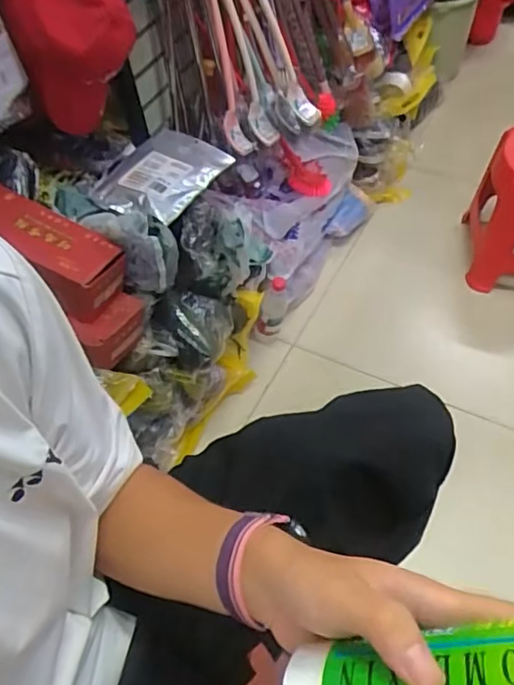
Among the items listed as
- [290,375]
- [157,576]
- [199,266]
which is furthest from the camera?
[290,375]

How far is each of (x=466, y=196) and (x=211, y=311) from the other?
920mm

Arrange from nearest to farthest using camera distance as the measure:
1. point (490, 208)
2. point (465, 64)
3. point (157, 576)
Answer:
point (157, 576), point (490, 208), point (465, 64)

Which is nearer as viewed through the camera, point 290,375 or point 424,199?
point 290,375

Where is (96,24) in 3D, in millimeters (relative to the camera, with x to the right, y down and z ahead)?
(-246, -489, 888)

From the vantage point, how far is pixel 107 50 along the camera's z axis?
0.915 m

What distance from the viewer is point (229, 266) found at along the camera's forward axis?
44.24 inches

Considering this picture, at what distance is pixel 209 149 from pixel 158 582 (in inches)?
36.13

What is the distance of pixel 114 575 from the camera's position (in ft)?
1.422

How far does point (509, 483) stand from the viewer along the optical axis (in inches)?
49.47

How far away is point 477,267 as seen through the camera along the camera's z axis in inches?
60.69

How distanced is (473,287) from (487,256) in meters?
0.093

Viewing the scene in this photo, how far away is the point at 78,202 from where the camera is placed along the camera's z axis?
3.416 ft

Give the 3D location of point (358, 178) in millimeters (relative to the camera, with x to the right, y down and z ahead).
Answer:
(305, -493, 1695)

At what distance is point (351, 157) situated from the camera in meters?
1.548

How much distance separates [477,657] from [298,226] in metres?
1.258

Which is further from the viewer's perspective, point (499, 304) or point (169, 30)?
point (499, 304)

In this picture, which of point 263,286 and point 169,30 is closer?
point 169,30

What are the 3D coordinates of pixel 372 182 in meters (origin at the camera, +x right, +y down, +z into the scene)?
(0.347, -0.482, 1.696)

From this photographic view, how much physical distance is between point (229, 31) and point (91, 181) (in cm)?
41.4

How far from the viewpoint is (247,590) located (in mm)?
311

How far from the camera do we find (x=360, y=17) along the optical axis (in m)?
1.302

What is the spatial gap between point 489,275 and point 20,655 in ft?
4.827
